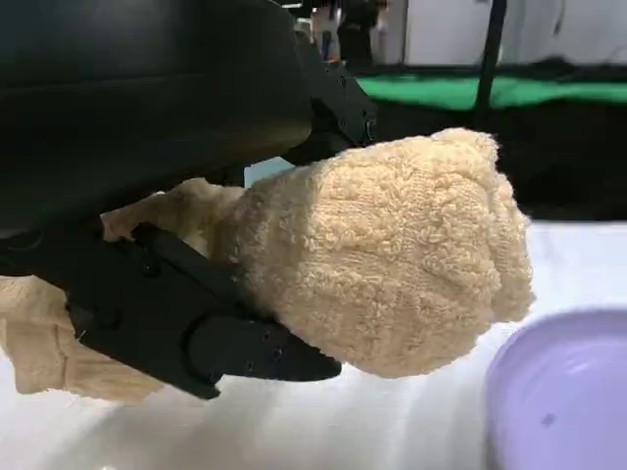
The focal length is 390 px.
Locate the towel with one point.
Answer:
(392, 255)

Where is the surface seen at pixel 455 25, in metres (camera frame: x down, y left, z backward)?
(-0.728, -0.469, -1.315)

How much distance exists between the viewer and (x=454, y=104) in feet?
2.71

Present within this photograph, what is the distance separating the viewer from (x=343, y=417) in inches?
7.54

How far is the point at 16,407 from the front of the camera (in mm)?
206

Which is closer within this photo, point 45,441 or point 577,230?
point 45,441

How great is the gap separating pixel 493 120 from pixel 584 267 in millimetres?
488

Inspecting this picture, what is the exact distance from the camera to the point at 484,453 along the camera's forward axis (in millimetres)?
168

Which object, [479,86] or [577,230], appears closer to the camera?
[577,230]

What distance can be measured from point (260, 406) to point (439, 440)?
0.293 ft

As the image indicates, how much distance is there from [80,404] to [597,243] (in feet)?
1.34

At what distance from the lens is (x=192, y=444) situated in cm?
18.2

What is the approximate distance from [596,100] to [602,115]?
3.4 centimetres

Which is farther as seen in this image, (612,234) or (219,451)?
(612,234)

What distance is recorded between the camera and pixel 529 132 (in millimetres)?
685

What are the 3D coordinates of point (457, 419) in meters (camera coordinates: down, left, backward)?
(0.088, -0.066, -0.184)

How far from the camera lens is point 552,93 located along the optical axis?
68.8cm

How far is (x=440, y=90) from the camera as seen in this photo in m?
0.84
